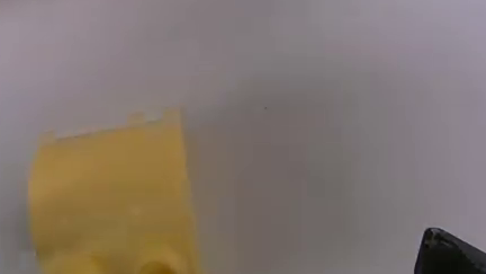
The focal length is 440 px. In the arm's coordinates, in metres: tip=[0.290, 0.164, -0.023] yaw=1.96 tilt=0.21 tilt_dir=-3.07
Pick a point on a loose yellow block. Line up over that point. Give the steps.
Loose yellow block: pixel (115, 208)
Going straight down, the gripper lands at: (203, 256)
Gap right in the picture ≈ -0.016 m
Gap up in the picture ≈ 0.016 m
Picture right, in the arm's axes = (cos(yaw), sin(yaw)) = (cos(1.96), sin(1.96)) = (-0.379, 0.925)
Picture up, in the arm's axes = (-sin(yaw), cos(yaw)) = (-0.925, -0.379)
Move = gap right × picture right + gap up × picture up = -0.016 × (-0.379, 0.925) + 0.016 × (-0.925, -0.379) = (-0.009, -0.021) m
Target = tip + move = (0.290, 0.164) + (-0.009, -0.021) = (0.281, 0.143) m
Length of the move = √((-0.009)² + (-0.021)²) = 0.023 m
Lined up before moving (within 0.02 m)? 0.023 ≥ 0.02, so no
